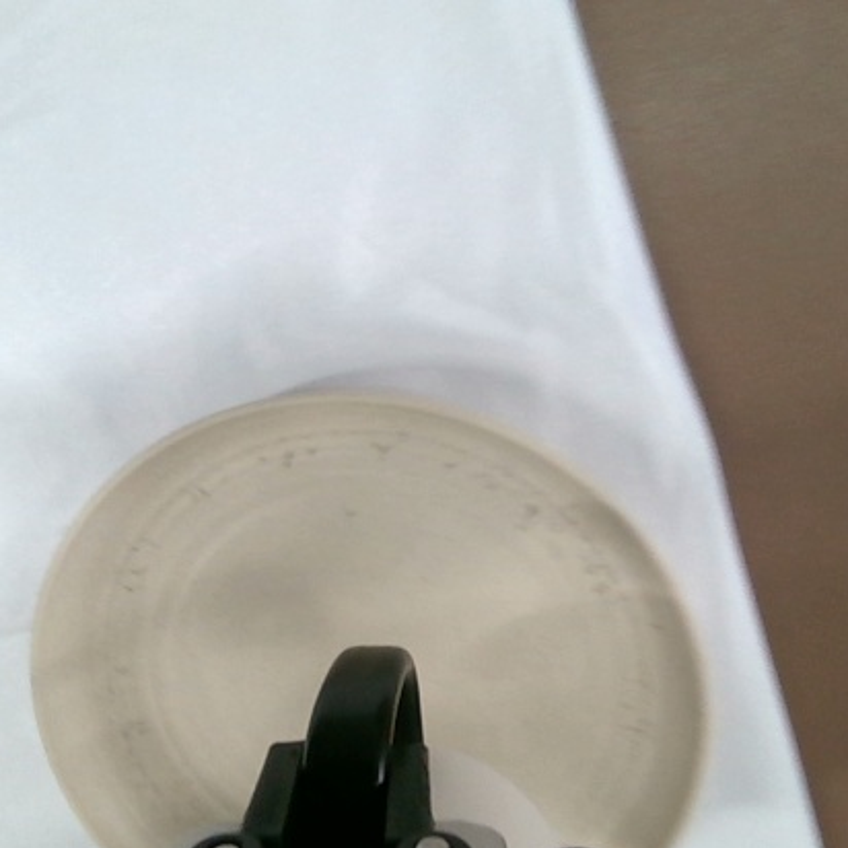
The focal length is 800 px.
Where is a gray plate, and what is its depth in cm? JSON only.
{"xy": [336, 579], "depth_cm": 27.1}
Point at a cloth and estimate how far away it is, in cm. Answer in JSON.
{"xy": [46, 248], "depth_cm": 25.3}
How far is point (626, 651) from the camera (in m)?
0.26
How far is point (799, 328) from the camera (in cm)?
23.7
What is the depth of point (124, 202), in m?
0.25
